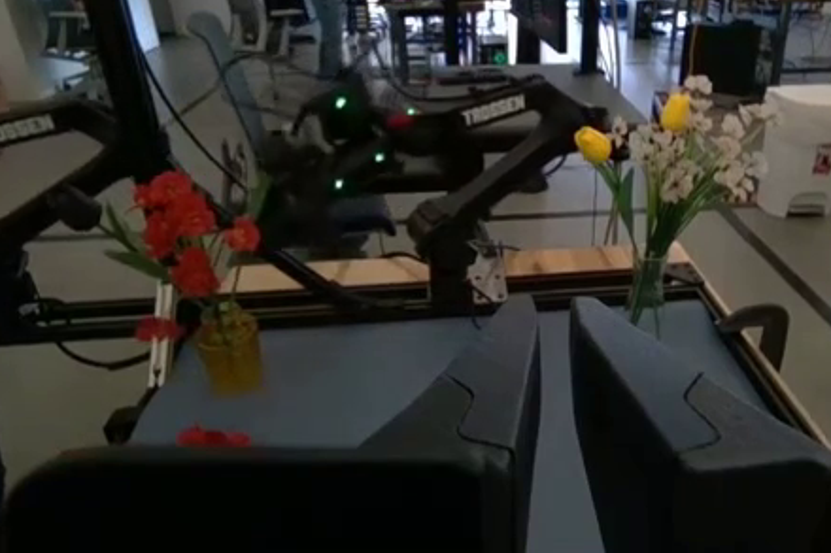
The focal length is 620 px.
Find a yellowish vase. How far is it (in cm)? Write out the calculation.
Pixel: (225, 342)
Endpoints: (223, 314), (237, 394)
Size in the image = √((237 - 223)² + (394 - 314)²) = 81 px
Physical size ≈ 10.1 cm
Distance from the camera = focal length × physical size / size in the image = 620 × 10.1 / 81 = 77.3 cm
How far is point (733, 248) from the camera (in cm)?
280.3
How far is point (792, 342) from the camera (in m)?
2.191
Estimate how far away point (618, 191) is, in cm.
72.0
